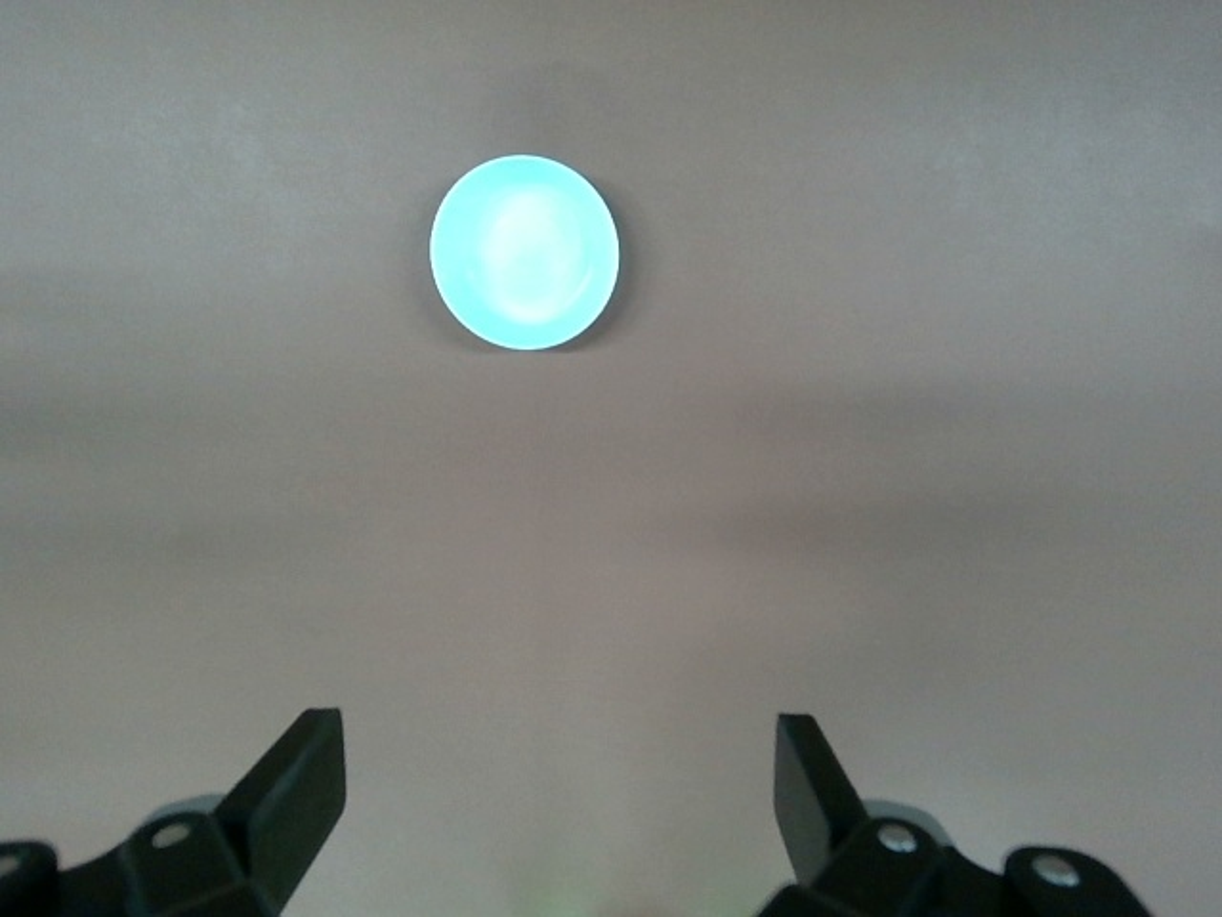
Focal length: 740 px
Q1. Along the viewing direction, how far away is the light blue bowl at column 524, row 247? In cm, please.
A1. Along the camera's viewing axis, the light blue bowl at column 524, row 247 is 50.7 centimeters out.

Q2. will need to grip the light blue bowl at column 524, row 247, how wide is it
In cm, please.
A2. To fit around the light blue bowl at column 524, row 247, the fingers should spread 12.2 centimeters.

